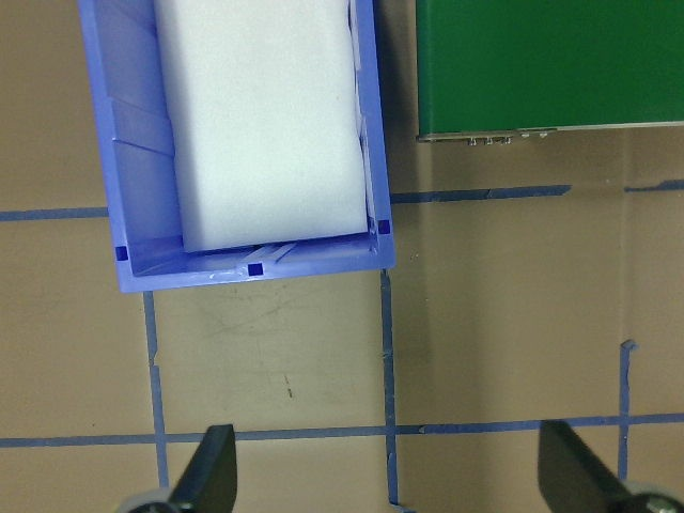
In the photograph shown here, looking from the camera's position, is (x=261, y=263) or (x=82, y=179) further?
(x=82, y=179)

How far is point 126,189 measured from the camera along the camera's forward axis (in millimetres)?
366

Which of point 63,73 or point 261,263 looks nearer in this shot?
point 261,263

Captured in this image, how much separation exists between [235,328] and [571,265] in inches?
13.38

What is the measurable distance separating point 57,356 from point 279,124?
13.17 inches

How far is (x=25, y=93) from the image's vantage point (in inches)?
18.94

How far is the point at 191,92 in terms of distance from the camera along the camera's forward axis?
44.0 centimetres

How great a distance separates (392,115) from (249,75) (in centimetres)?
13.7

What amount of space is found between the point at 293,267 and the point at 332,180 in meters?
0.126

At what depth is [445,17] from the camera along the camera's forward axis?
15.59 inches

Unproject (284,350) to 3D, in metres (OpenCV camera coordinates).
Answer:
(-0.063, 0.095, 0.504)

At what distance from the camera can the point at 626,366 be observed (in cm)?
49.5

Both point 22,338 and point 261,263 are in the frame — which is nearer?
point 261,263

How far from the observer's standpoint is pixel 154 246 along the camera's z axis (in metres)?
0.399

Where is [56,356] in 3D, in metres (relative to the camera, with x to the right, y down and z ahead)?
(-0.301, 0.103, 0.512)

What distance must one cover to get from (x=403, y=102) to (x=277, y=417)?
13.42 inches

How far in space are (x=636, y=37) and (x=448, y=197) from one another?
7.76 inches

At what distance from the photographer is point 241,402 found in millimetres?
512

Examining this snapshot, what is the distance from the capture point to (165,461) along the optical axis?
1.713 feet

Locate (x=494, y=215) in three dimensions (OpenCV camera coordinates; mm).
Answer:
(144, -41, 481)

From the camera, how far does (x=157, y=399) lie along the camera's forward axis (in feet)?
1.688
